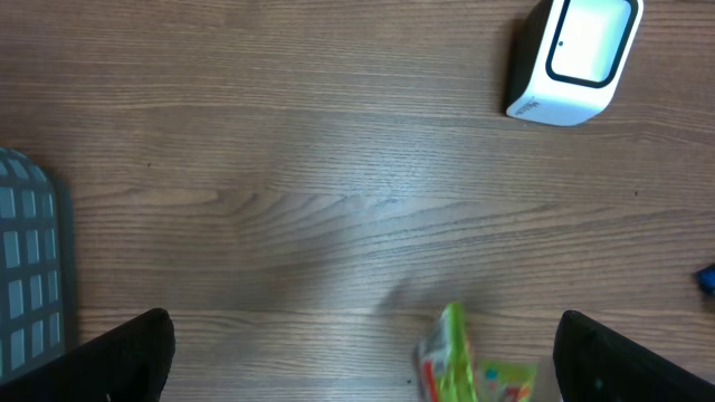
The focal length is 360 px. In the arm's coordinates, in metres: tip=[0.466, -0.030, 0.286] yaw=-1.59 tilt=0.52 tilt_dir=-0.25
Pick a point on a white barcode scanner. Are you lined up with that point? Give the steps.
White barcode scanner: at (577, 35)
Going straight down, the gripper lands at: (323, 247)
Error right in the picture ≈ 0.232 m
Error up in the picture ≈ 0.204 m
Picture right, in the arm's axes = (cos(yaw), sin(yaw)) = (cos(-1.59), sin(-1.59)) = (-0.019, -1.000)
Picture up, in the arm's axes = (-sin(yaw), cos(yaw)) = (1.000, -0.019)
Move = error right · picture right + error up · picture up = 0.232 · (-0.019, -1.000) + 0.204 · (1.000, -0.019) = (0.200, -0.236) m
Goal = tip + move = (0.466, -0.030) + (0.200, -0.236) = (0.666, -0.266) m
Length of the move = √(0.200² + (-0.236)²) = 0.309 m
Lined up (within 0.02 m)? 0.309 ≥ 0.02, so no
